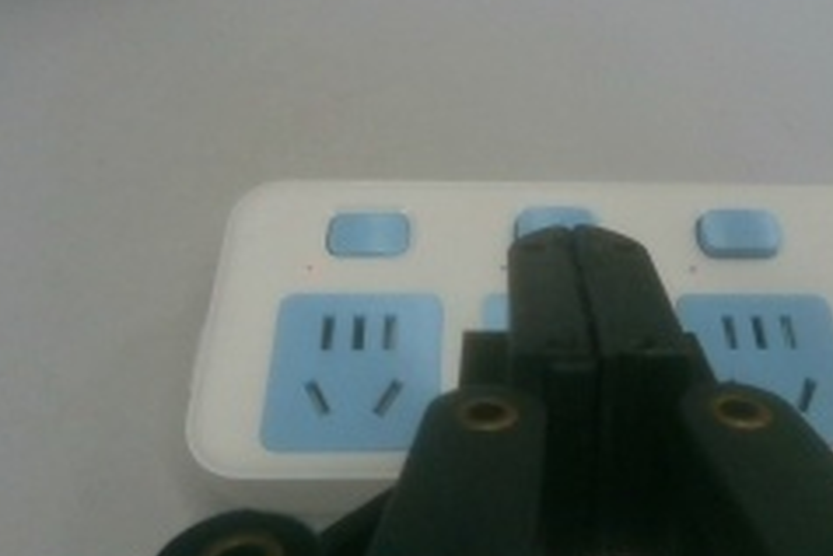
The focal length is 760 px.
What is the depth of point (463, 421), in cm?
7.2
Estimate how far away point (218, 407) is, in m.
0.148
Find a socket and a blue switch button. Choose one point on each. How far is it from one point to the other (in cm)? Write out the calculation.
Socket: pixel (358, 344), depth ≈ 15.6 cm
Blue switch button: pixel (736, 232), depth ≈ 17.3 cm
Offset in the image plane ≈ 8.6 cm
Depth offset = 17.3 - 15.6 = 1.7 cm
Straight-line distance = √(offset in the image plane² + depth offset²) = √(8.6² + 1.7²) = 8.8 cm
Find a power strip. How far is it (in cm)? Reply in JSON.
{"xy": [806, 271], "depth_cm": 17.1}
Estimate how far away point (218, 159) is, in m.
0.217
